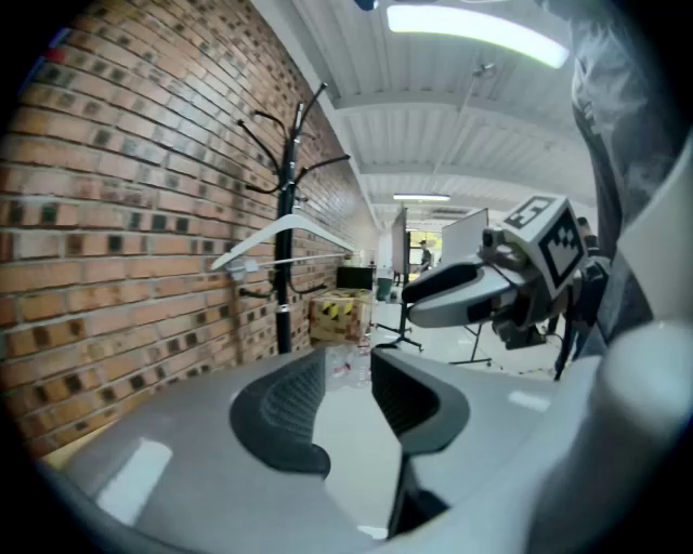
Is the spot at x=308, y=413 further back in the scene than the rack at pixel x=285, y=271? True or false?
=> False
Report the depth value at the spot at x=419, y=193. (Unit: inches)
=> 154.4 in
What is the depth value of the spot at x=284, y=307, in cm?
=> 42.1 cm
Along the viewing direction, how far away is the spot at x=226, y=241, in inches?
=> 15.0 in
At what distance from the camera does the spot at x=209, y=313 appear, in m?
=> 0.338 m
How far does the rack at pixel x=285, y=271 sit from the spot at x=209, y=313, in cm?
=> 23.2 cm
